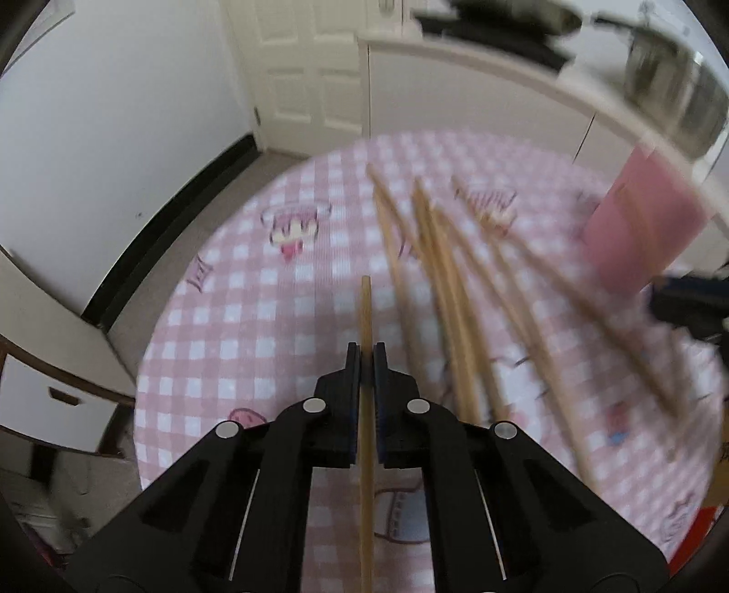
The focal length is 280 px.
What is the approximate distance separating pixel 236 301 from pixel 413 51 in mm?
438

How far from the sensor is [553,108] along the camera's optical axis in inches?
11.38

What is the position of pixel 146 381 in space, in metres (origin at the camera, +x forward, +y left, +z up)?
(0.137, 0.147, -0.067)

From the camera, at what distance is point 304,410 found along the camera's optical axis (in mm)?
76

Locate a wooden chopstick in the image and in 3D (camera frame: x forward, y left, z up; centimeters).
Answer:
[366,315], at (15.1, 0.0, -1.8)

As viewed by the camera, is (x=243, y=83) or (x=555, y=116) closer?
(x=555, y=116)

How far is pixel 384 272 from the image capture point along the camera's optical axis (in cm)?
17.6

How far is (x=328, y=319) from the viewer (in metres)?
0.16

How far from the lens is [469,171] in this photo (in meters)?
0.23

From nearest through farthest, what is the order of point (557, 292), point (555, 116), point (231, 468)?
1. point (231, 468)
2. point (557, 292)
3. point (555, 116)

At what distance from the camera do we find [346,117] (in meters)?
1.06

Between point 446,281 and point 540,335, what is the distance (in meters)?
0.07

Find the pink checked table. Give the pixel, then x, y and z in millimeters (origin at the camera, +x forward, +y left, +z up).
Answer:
(255, 319), at (161, 67, -23)

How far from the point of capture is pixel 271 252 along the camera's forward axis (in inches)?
7.34

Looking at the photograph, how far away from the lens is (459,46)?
0.983 feet

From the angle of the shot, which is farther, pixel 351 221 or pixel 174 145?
pixel 174 145

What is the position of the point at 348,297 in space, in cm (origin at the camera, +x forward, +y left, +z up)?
(16.8, 1.1, -1.0)

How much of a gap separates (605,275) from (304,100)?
4.298 feet

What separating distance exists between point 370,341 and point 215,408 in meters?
0.10
